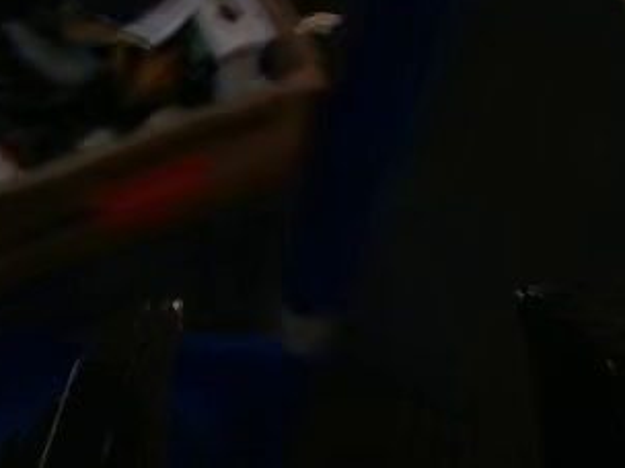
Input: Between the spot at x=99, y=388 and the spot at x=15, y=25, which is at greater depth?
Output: spot at x=15, y=25
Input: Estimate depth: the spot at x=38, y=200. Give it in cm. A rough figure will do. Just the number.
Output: 59
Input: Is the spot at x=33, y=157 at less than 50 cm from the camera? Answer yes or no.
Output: No.
